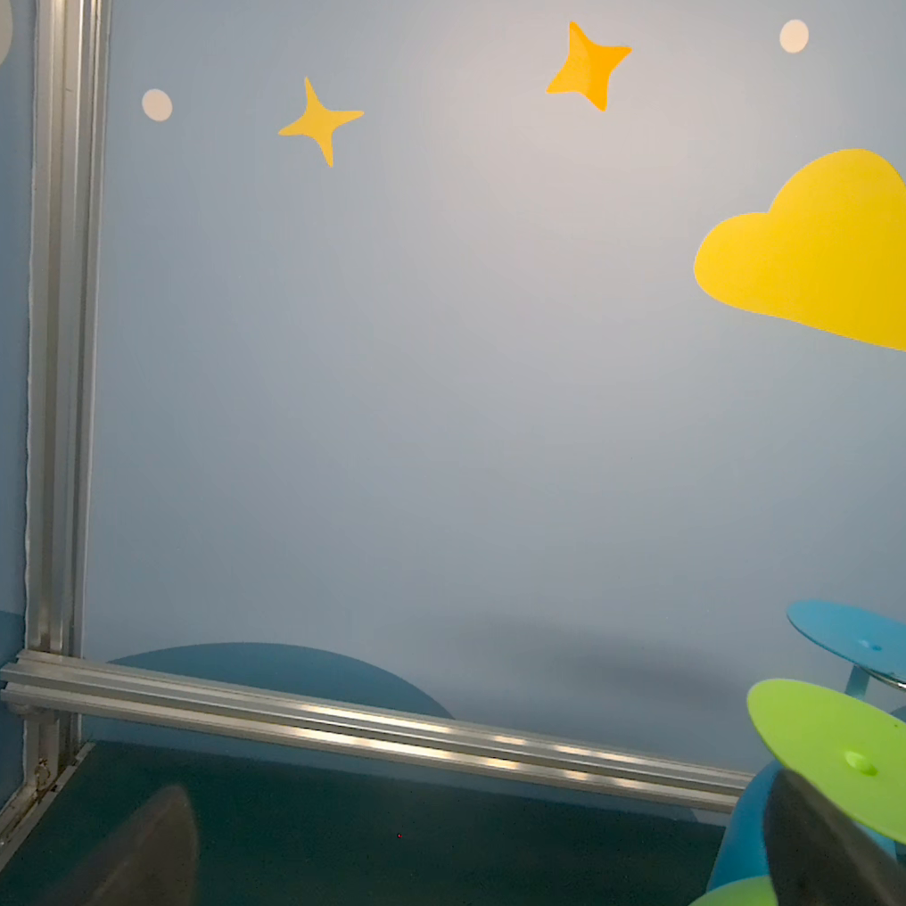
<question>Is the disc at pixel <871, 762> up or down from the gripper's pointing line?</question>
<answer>down</answer>
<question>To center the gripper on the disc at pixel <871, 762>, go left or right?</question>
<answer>right</answer>
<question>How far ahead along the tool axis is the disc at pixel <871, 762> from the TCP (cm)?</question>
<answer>about 7.3 centimetres</answer>
